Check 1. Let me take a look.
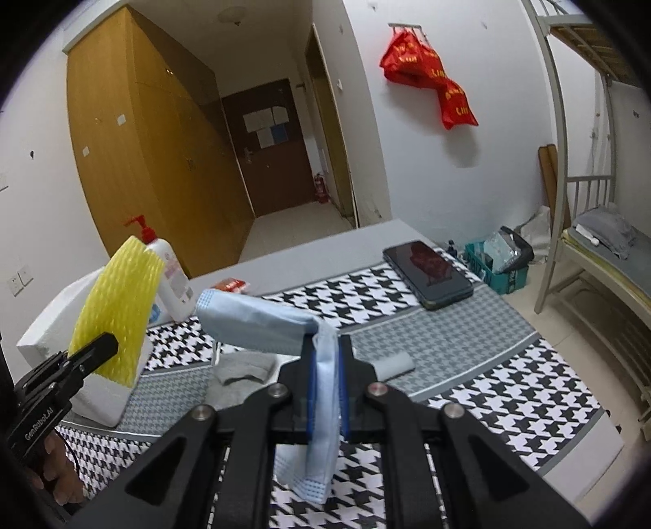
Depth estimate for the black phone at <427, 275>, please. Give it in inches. 12.9
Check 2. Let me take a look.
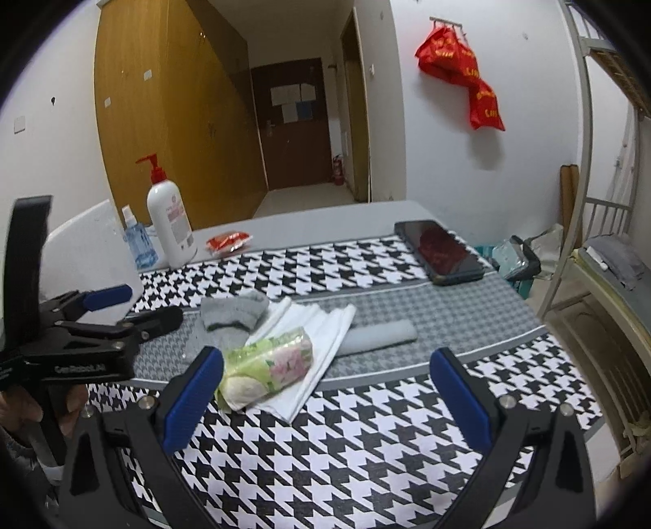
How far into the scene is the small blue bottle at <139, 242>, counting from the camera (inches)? 14.9
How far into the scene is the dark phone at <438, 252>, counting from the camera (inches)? 12.1
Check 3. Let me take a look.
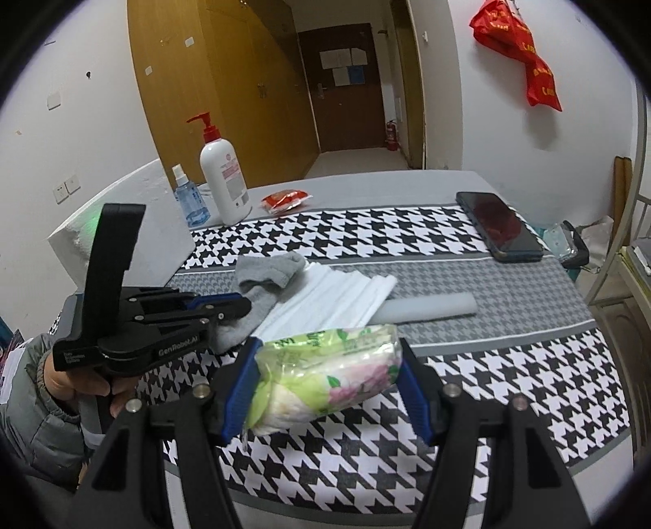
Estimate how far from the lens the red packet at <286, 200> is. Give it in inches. 14.8
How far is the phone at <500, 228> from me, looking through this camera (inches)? 10.1
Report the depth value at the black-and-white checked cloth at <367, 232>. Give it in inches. 12.3
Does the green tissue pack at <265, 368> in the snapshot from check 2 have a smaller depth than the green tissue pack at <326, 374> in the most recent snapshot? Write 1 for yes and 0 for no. 0
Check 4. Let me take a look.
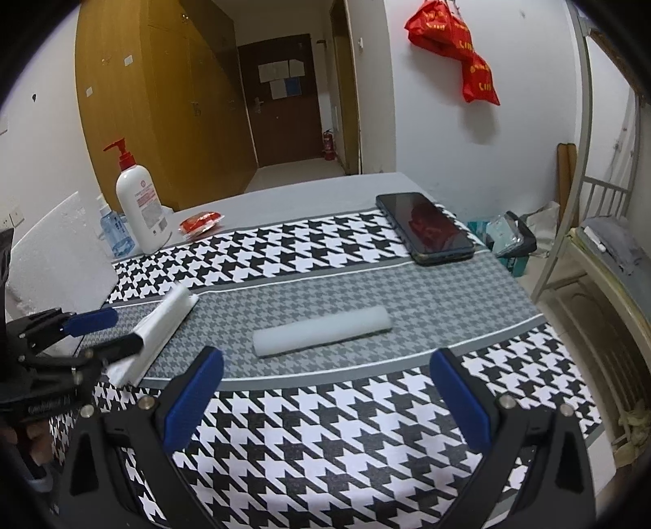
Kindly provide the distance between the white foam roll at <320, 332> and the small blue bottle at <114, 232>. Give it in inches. 17.1
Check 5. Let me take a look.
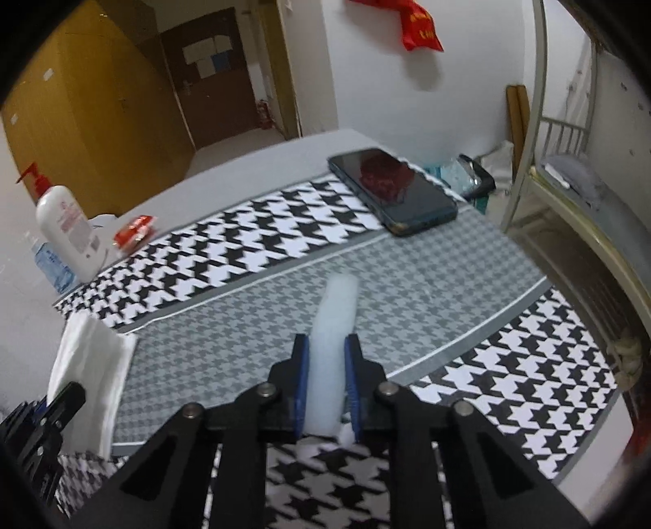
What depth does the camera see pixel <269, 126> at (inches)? 115.8
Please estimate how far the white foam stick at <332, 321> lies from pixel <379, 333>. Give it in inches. 1.4
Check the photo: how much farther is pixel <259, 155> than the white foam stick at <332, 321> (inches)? 9.1
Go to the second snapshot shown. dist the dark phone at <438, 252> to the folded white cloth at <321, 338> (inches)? 7.9
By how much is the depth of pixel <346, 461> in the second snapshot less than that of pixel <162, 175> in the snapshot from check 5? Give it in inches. 61.6
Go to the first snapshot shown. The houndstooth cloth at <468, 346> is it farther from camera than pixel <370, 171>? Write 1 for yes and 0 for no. 0
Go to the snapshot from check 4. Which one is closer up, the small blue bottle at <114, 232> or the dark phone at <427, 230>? dark phone
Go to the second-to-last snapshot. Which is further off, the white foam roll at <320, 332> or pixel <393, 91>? pixel <393, 91>
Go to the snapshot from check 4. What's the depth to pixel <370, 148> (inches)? 61.0
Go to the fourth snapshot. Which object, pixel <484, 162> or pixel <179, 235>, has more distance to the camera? pixel <484, 162>
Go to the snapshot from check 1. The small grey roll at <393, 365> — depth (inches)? 8.9
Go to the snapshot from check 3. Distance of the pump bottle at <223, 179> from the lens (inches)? 13.8
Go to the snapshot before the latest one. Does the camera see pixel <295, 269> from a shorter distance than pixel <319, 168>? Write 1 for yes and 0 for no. 1
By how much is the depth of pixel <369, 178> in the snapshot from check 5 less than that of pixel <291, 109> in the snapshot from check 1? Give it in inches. 110.1
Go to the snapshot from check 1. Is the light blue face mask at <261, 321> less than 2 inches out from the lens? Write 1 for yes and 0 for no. 0
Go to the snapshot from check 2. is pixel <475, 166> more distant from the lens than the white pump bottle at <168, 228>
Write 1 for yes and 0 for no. 1
